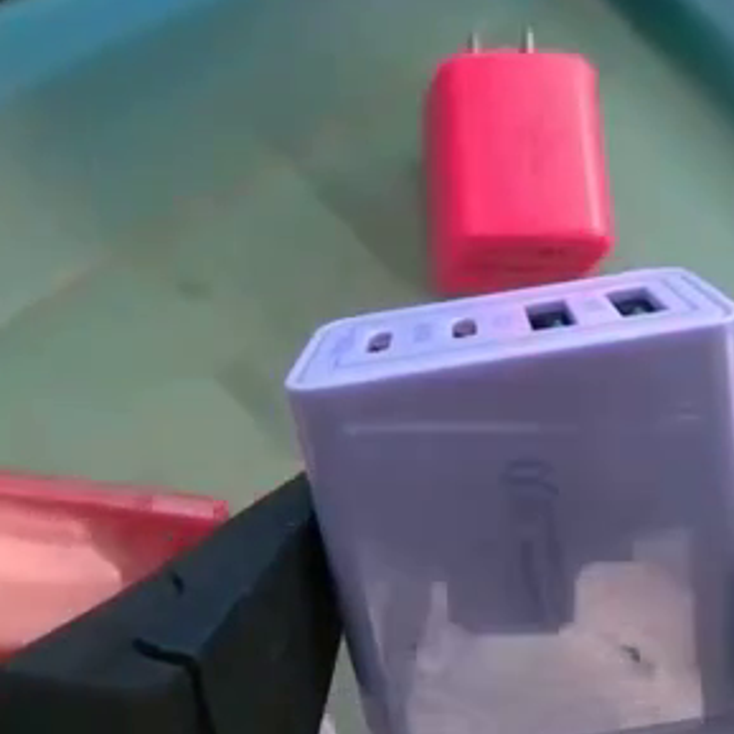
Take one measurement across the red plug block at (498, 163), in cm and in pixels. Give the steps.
Physical size: about 3.5 cm
Endpoints: (424, 170), (604, 154)
Size in the image = sqrt((604 - 424)^2 + (170 - 154)^2) = 181 px
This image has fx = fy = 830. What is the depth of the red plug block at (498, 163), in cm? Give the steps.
Depth = focal length * physical size / size in the image = 830 * 3.5 / 181 = 16.0 cm
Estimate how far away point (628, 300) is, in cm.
9.1
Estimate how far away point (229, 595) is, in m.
0.068
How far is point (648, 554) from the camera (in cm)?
8.4
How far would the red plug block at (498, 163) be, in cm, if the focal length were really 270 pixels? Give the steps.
Depth = focal length * physical size / size in the image = 270 * 3.5 / 181 = 5.2 cm
